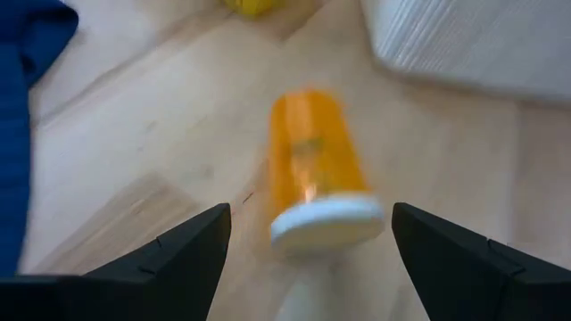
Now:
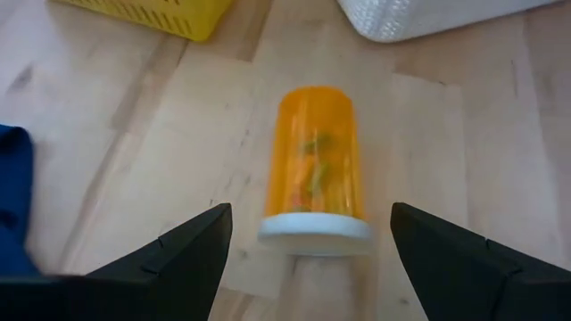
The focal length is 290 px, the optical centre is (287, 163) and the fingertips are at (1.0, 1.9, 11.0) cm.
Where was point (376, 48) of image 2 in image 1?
[386, 75]
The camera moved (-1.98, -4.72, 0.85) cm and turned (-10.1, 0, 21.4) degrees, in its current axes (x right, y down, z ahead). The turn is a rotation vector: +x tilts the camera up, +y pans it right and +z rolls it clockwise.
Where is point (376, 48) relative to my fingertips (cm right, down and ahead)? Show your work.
In image 1: (386, 75)
Lens distortion: small
Without the rotation = (386, 75) rotated by (10.1, 0, -21.4) degrees = (342, -17)
Disparity in y = -17 - 48 = -65 px
Pixels from centre = -17 - 163 = -180 px
Depth = (focal length * move down - pixels from centre * move ahead) / disparity = (290 * (-4.72) - (-180) * 0.85) / (-65) = (-1368.8 - (-153)) / (-65) = -1215.8 / (-65) = 18.7 cm
Right of the camera = (x - centre x) * depth / focal length = (376 - 287) * 18.7 / 290 = 5.7 cm
Down from the camera = (y - centre y) * depth / focal length = (48 - 163) * 18.7 / 290 = -7.4 cm
From the fingertips = (right, down, depth) - fingertips = (5.7, -7.4, 18.7) - (1.0, 1.9, 11.0) = (4.7, -9.3, 7.7) cm
Is that point where the fingertips would close? no
